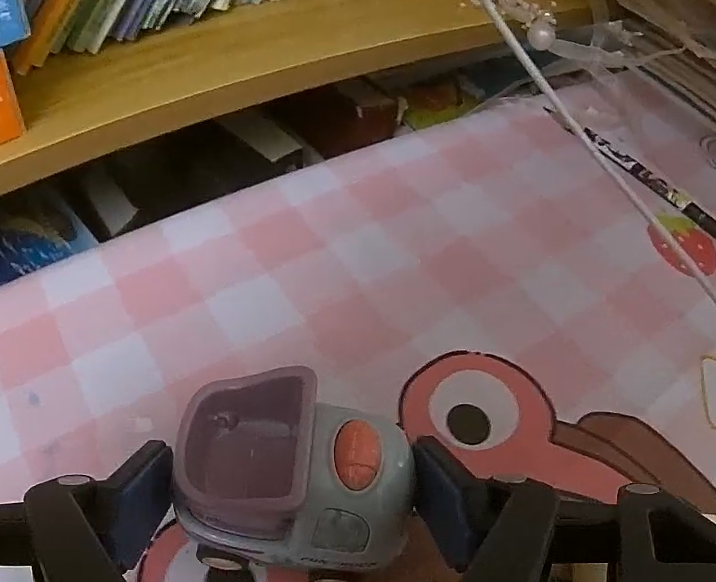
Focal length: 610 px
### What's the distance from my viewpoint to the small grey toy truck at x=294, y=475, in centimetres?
11.8

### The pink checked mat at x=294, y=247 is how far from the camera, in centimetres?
23.5

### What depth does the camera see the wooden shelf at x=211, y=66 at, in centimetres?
25.2

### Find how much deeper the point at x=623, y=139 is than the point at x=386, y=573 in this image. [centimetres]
15.3

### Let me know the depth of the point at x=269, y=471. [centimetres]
12.0

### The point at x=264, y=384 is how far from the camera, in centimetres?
13.1

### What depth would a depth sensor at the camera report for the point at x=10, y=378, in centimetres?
18.5

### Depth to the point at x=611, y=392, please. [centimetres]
19.9

